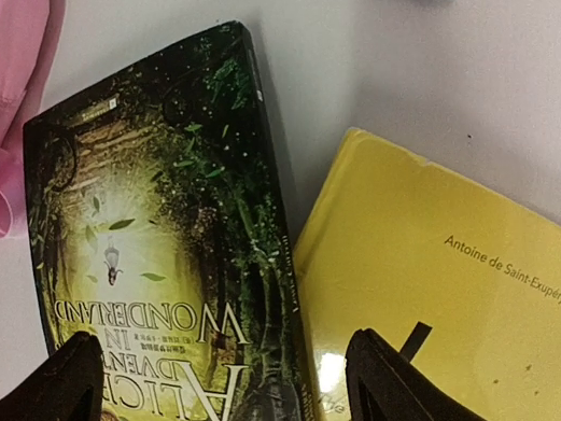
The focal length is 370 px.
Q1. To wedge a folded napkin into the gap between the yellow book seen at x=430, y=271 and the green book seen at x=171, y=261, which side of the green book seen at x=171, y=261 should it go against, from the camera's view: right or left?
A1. right

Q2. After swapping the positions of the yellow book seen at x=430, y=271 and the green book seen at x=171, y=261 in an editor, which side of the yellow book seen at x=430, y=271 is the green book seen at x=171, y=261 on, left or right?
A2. right

